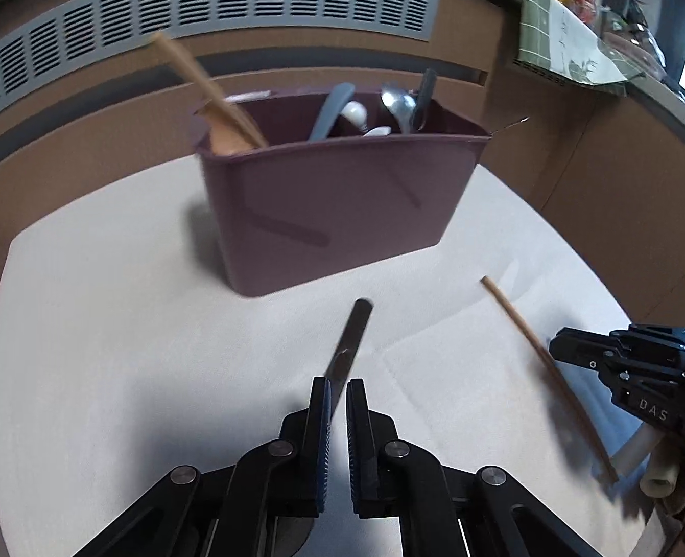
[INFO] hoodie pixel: Not in the image.
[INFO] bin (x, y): <335, 204>
